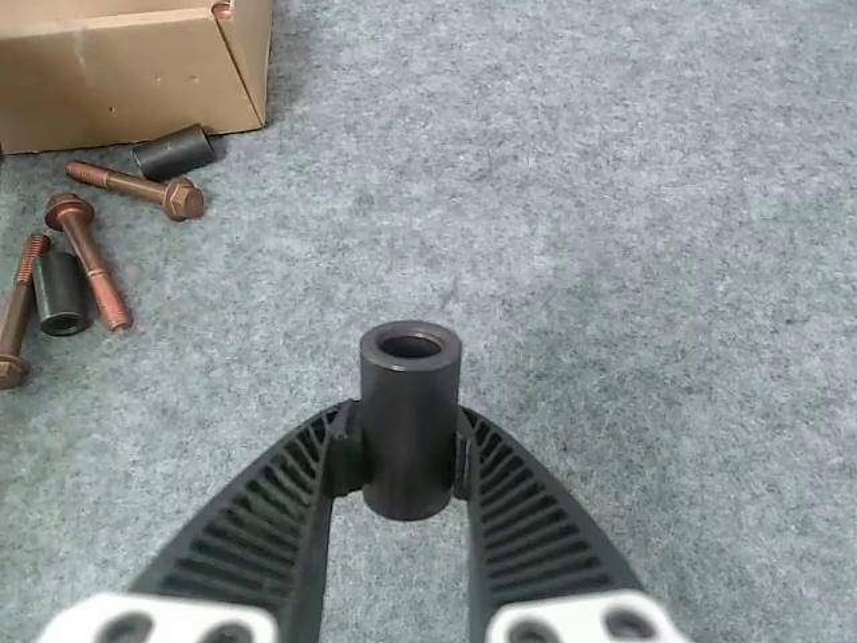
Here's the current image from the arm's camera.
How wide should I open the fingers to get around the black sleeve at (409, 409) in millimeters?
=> roughly 20 mm
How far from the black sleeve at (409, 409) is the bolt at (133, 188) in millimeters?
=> approx 236 mm
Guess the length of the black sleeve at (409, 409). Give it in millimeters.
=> I'd put the black sleeve at (409, 409) at 41 mm.
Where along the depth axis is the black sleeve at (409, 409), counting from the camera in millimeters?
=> Somewhere near 113 mm.
